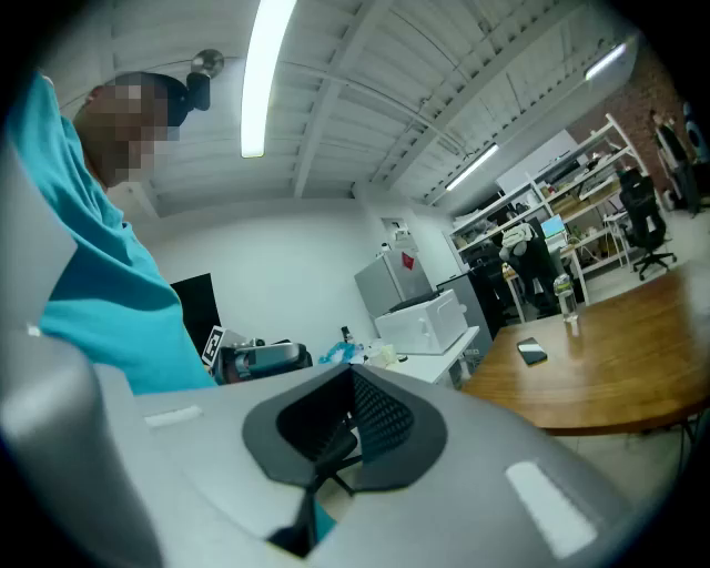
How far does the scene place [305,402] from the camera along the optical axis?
0.217 ft

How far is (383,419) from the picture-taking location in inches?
2.76

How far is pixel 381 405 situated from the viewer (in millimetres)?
72

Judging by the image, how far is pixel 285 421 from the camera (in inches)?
2.12

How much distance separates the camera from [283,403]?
58 mm

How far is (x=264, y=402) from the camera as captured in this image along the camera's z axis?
56 mm

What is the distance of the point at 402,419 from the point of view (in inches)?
2.33

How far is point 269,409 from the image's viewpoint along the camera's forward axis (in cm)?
5.2

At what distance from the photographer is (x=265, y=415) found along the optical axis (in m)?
0.049
